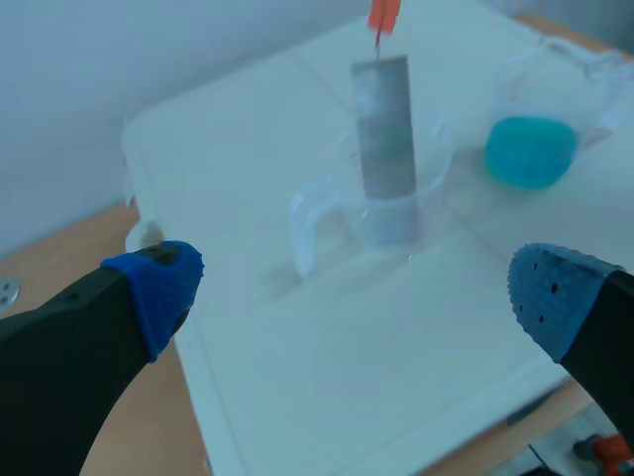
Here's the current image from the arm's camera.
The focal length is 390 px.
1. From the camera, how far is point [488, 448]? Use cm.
around 44.8cm
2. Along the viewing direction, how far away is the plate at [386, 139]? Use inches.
around 12.7in
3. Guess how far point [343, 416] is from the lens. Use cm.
around 27.9cm
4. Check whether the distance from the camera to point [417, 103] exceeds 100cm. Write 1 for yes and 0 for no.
0
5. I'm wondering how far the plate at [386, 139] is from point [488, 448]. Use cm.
around 37.5cm
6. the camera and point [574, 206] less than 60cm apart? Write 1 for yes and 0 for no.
1
